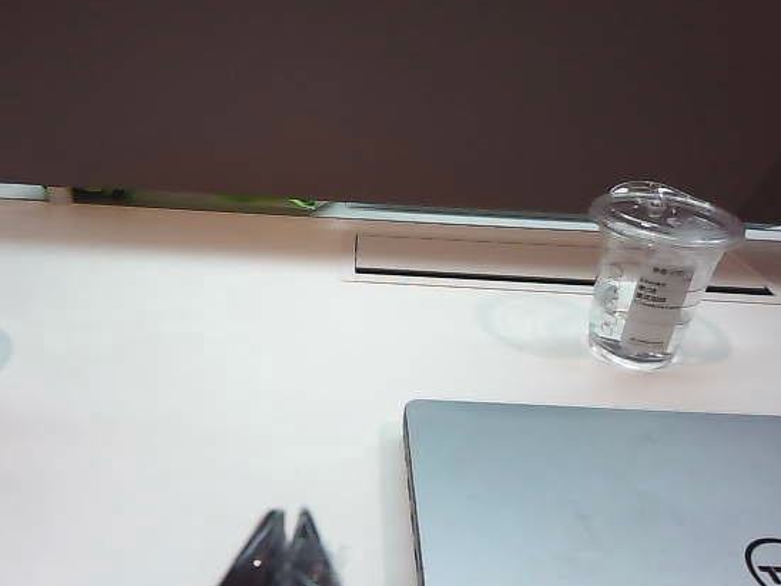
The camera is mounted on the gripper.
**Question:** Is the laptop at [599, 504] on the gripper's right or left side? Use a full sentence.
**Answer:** In the photo, the laptop at [599, 504] is found to the right of the gripper.

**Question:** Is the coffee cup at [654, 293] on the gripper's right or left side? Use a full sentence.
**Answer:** In the photo, the coffee cup at [654, 293] is found to the right of the gripper.

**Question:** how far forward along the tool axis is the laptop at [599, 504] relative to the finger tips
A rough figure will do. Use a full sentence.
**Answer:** Looking down the gripper's axis, the fingertips are behind the laptop at [599, 504] by 15 cm.

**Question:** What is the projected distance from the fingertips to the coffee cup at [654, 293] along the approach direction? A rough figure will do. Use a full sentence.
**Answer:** To be level with the coffee cup at [654, 293], the gripper must still advance 30 cm.

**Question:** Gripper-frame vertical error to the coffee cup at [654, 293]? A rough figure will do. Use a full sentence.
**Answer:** For the arm to point straight at the coffee cup at [654, 293], its up/down shift in the tool frame is 13 cm down.

